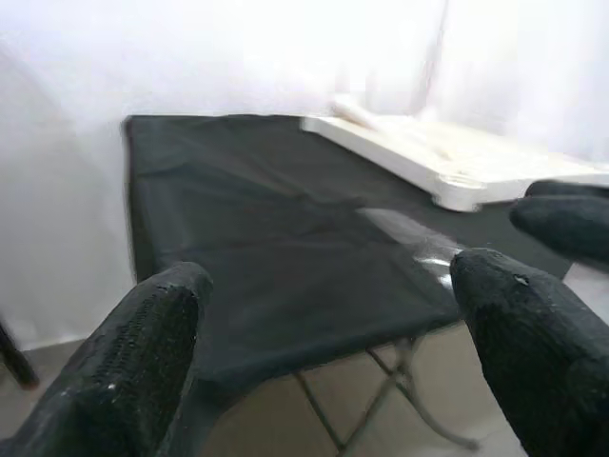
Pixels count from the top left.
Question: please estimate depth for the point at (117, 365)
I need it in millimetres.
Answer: That's 63 millimetres.

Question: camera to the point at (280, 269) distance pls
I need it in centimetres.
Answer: 35 centimetres from the camera.

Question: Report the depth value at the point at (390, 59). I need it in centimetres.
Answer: Somewhere near 92 centimetres.

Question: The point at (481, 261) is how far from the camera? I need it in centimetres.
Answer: It's 9 centimetres away.

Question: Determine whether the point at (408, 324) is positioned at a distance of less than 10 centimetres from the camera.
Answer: no

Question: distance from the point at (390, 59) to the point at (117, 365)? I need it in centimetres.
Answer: I'd say 98 centimetres.

